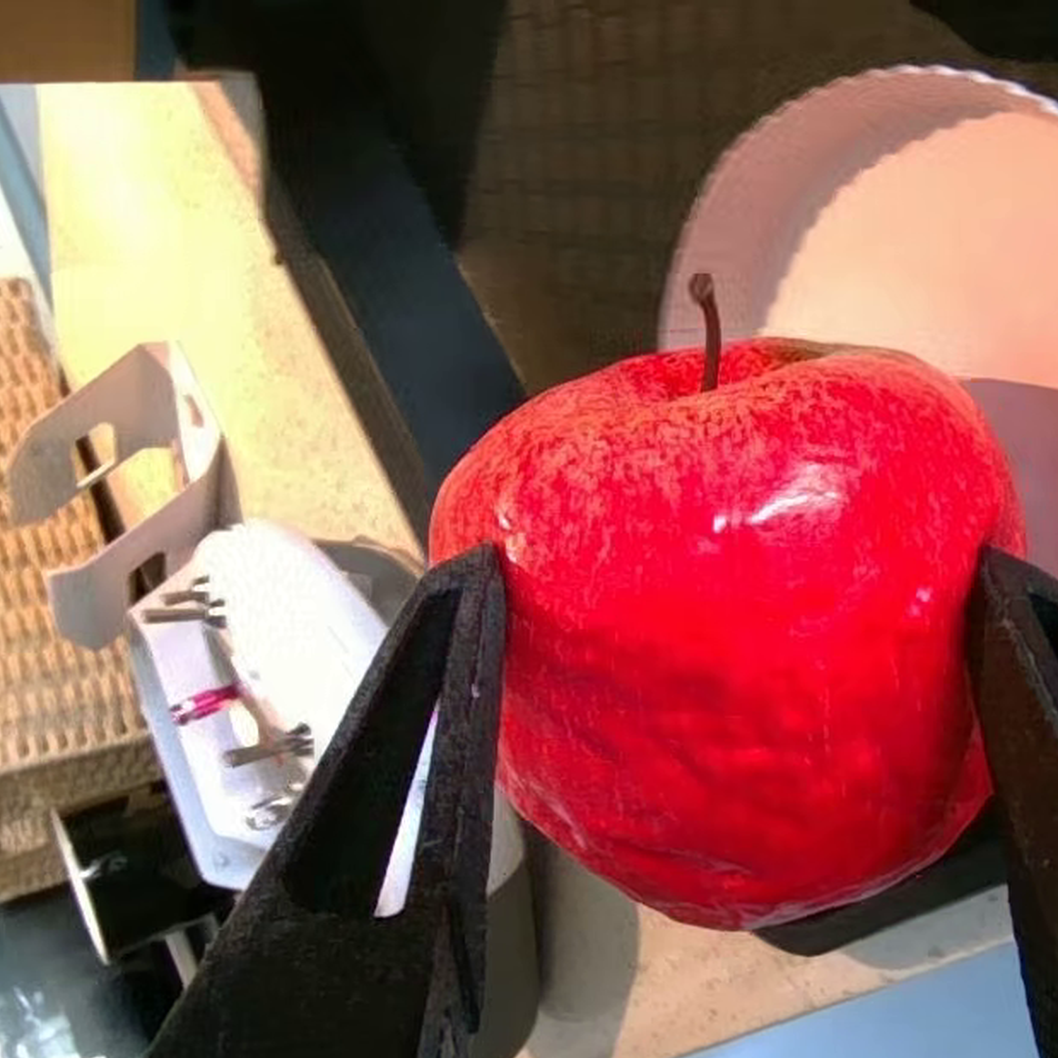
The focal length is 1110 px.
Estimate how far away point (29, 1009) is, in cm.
90.3
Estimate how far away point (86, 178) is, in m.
0.600
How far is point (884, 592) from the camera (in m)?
0.115
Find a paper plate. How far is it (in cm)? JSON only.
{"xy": [927, 224], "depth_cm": 15.3}
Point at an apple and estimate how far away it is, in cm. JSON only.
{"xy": [737, 506], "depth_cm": 11.4}
